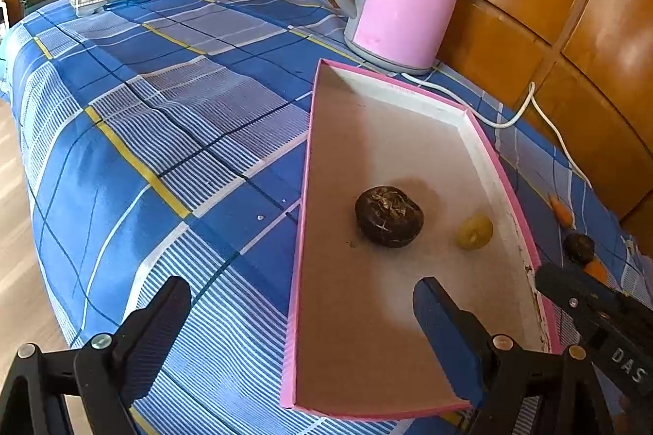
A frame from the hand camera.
[request] How wide must the gripper open to fit around the dark wrinkled fruit located at [391, 218]?
A: 2.3 cm
B: 4.3 cm
[reply] B
[request] the blue cloth located at [161, 117] or the dark wrinkled fruit located at [391, 218] nearer to camera
A: the blue cloth
B: the dark wrinkled fruit
[reply] B
